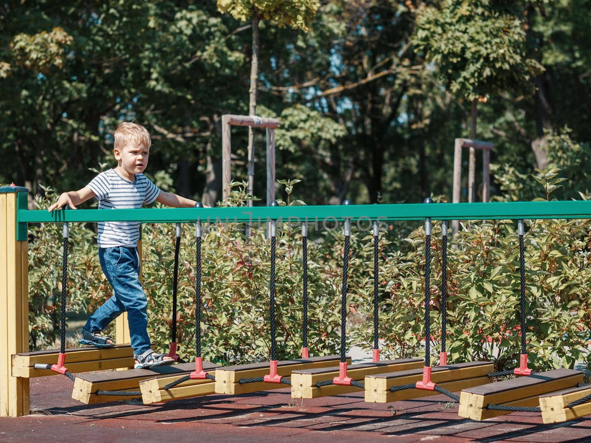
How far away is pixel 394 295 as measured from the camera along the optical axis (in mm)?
10822

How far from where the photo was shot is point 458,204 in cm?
667

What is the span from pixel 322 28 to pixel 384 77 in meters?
11.2

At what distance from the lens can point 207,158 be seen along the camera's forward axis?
3940 cm

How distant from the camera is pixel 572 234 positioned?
1019 cm

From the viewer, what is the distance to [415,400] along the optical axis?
30.7ft

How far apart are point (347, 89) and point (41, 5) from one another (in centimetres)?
1574

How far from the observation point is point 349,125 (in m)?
51.6

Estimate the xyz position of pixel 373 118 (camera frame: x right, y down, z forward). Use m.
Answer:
(2.64, -3.48, 50.98)

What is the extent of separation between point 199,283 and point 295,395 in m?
0.76

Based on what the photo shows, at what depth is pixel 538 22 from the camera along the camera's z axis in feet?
118

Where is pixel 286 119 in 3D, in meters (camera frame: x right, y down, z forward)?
(-0.22, -2.40, 35.69)

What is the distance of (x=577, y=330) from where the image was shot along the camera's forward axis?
952 cm

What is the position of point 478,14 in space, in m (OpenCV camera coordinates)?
(2.47, -2.80, 20.48)

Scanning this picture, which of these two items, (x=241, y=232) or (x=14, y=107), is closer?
(x=241, y=232)

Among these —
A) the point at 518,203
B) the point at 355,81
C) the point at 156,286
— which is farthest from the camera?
the point at 355,81

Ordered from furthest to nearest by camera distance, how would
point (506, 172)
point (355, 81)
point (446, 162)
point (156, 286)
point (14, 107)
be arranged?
point (446, 162) → point (355, 81) → point (14, 107) → point (506, 172) → point (156, 286)

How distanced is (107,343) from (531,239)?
2911 millimetres

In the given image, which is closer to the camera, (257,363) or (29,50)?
(257,363)

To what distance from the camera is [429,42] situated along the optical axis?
20.9 m

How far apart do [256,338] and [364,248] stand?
186 centimetres

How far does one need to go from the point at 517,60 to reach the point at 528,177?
740 centimetres

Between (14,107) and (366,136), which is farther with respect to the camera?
(366,136)
